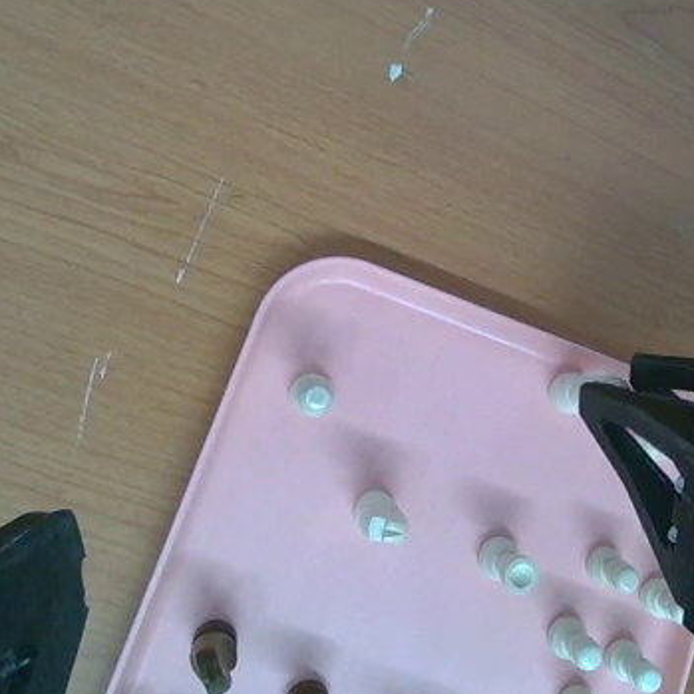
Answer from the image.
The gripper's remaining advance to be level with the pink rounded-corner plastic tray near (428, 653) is 15 cm.
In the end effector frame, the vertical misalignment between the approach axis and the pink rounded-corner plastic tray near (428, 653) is 20 cm down.
